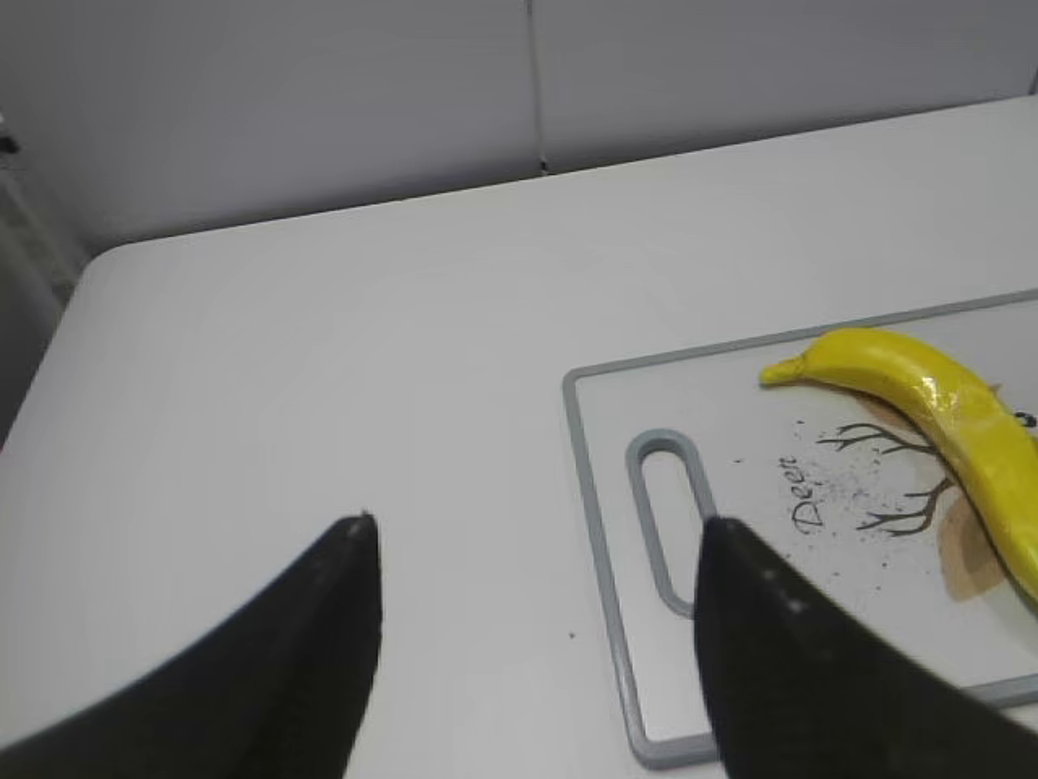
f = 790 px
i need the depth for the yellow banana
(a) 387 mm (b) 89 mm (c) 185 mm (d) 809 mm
a
